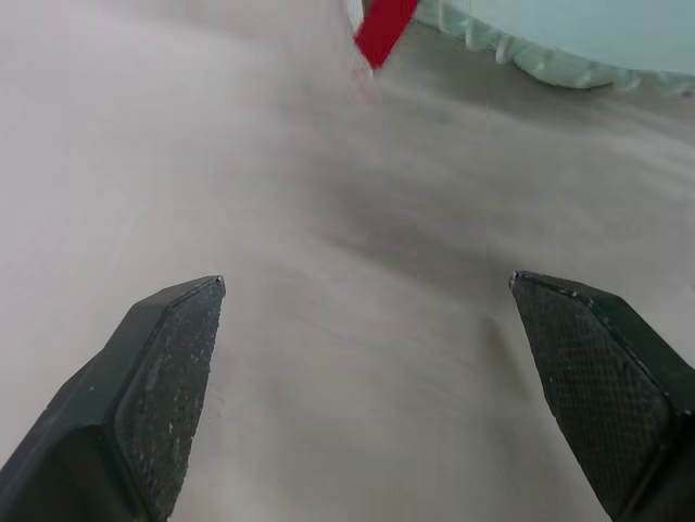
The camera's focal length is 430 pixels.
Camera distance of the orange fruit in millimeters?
I can't answer that: there isn't an orange fruit in the photo.

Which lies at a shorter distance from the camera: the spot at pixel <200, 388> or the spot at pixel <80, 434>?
the spot at pixel <80, 434>

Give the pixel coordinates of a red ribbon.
<379, 26>

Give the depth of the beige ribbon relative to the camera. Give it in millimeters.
I can't see the beige ribbon here.

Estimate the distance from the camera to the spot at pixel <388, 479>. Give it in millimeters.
93mm

